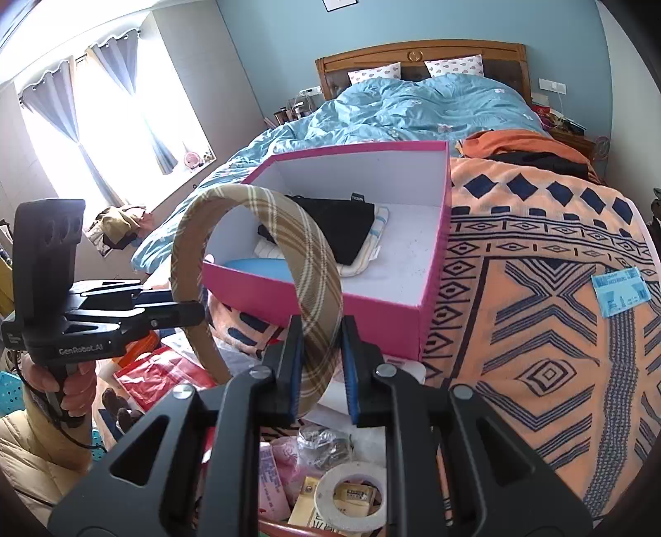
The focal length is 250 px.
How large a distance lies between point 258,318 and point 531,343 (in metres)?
0.311

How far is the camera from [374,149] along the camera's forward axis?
1.046ft

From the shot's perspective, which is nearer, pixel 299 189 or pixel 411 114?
pixel 299 189

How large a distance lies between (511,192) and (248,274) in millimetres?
399

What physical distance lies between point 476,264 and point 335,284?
23.2 cm

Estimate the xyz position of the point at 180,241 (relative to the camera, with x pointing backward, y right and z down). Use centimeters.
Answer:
(-15.9, -9.8, -1.2)

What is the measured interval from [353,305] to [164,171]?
2.568 meters

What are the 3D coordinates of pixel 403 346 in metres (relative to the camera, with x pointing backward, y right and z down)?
(-0.180, 0.064, 0.067)

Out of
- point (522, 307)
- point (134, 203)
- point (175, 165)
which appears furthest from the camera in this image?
point (175, 165)

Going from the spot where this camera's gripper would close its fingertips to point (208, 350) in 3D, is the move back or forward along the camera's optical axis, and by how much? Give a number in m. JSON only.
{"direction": "forward", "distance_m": 0.045}

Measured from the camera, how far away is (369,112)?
1.229 meters

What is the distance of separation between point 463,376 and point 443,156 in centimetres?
25.1

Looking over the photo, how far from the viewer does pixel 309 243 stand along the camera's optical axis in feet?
0.336

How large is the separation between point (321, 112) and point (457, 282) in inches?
59.95

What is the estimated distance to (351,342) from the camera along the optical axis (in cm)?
9.5

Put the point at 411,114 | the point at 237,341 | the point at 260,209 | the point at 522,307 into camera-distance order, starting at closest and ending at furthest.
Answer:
1. the point at 260,209
2. the point at 522,307
3. the point at 237,341
4. the point at 411,114

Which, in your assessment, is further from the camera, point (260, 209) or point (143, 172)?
point (143, 172)

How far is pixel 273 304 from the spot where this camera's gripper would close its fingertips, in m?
0.118

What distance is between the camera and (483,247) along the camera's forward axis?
0.878ft

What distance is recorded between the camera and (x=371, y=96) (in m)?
1.448

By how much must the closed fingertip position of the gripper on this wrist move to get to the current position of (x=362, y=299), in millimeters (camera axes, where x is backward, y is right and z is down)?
(-27, 25, -11)

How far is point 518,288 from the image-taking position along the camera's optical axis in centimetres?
21.3

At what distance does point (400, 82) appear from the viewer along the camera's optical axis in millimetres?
1371

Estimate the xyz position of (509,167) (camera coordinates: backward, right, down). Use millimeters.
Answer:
(-358, 357, -173)

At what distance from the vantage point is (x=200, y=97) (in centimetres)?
190.0

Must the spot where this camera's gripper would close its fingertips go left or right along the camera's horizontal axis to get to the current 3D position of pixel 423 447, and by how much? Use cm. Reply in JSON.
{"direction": "right", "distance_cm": 2.4}

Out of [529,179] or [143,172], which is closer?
[529,179]
